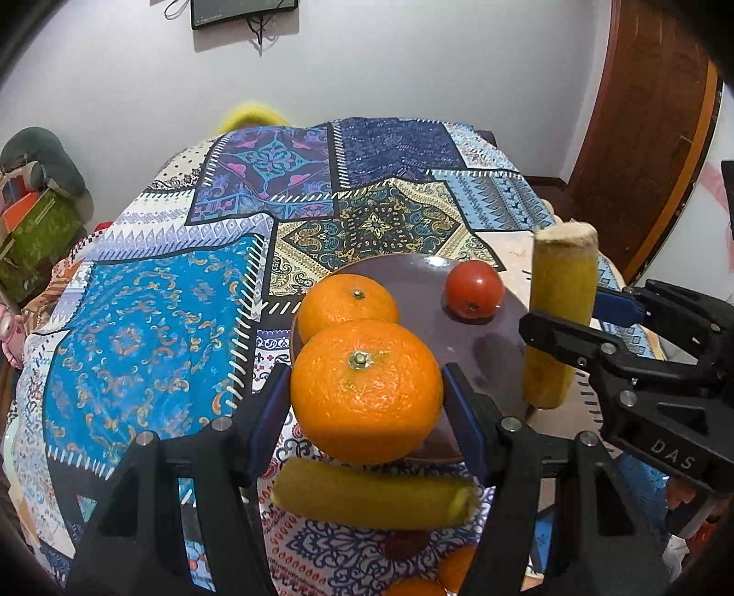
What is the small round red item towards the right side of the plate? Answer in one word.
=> Tomato
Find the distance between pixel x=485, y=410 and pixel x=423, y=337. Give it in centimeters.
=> 14
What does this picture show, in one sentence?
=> A black gripper holds an orange fruit over a patchwork-patterned cloth, while another gripper on the right holds a yellowish-green, log-shaped object.
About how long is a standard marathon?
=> About 42 kilometres (26 miles)
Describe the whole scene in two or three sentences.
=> Two black grippers are working over a surface covered with a colourful patchwork-patterned cloth, one holding an orange fruit and the other a yellowish-green, log-shaped object. A dark round plate holds another orange fruit and a tomato, and more items lie on the cloth near the bottom. Behind them are a plain pale wall and a brown door on the right.
